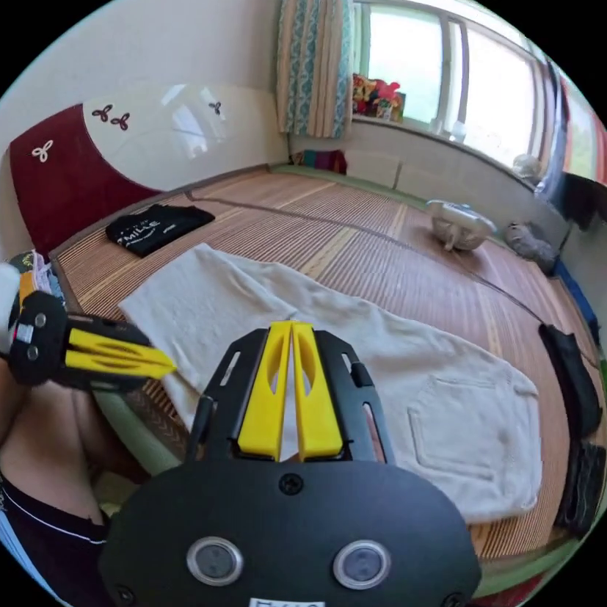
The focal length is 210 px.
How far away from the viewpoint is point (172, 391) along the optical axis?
0.921 ft

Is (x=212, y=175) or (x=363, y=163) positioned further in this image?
(x=363, y=163)

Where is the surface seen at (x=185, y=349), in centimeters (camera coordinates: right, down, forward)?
(-21.8, 8.2, 33.5)

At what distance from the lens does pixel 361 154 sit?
173.3cm

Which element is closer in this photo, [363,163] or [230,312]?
[230,312]

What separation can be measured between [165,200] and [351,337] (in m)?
1.35

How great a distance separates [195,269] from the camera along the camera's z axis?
48.3 cm

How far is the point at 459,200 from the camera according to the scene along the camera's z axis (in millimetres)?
1518

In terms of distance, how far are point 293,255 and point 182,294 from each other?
0.35 m

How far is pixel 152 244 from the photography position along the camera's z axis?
66.8 centimetres

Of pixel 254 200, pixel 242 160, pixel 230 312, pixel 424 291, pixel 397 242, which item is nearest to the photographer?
pixel 230 312

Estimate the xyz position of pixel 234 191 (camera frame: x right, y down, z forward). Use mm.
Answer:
(-447, -752, 1226)

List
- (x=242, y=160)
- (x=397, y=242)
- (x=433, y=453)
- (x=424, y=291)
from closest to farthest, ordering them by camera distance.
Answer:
(x=433, y=453)
(x=424, y=291)
(x=397, y=242)
(x=242, y=160)

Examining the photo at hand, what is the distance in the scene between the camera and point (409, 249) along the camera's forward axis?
0.76 metres

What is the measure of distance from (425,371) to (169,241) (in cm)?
94.6

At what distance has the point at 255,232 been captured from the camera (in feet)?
2.50

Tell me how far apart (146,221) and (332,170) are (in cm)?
184.4

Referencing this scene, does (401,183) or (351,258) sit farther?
(401,183)

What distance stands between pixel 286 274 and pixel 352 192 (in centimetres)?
126.2

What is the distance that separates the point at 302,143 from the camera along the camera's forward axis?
190.7cm

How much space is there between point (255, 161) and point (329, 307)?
1.88 meters

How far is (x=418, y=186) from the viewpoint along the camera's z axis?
1649 mm

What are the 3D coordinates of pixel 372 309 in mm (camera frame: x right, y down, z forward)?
(153, 11, 444)
